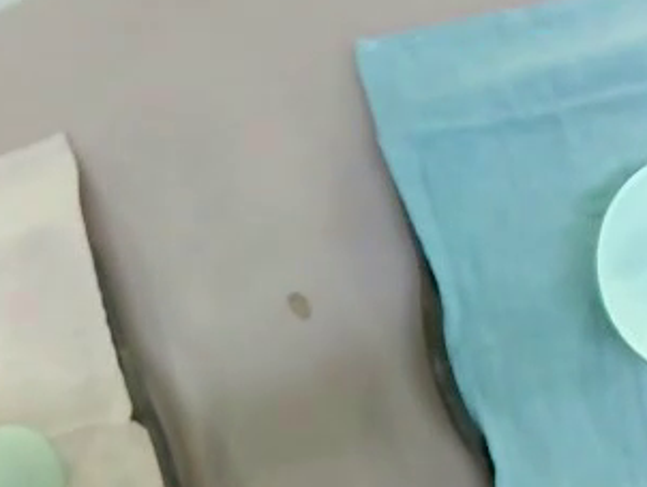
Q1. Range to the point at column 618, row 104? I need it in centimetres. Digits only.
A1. 45.1

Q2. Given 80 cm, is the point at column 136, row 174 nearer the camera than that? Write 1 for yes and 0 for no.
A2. 1

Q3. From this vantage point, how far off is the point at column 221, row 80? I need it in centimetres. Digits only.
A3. 45.0

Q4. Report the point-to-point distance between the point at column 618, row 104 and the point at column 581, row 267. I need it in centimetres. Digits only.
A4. 10.4

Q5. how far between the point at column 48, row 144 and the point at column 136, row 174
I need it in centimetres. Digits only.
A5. 5.8

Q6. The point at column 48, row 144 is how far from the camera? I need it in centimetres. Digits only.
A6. 44.3

